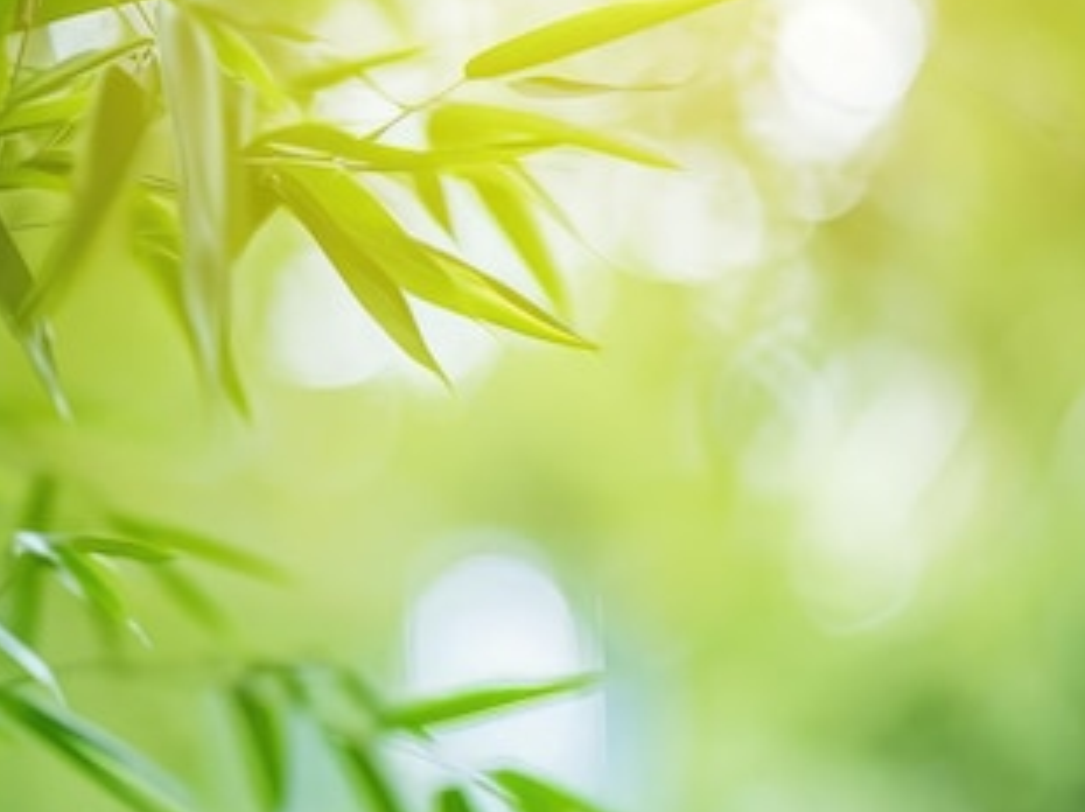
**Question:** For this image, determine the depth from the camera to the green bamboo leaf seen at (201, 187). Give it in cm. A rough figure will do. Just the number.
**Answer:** 70

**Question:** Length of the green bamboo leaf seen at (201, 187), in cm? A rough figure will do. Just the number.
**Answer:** 10

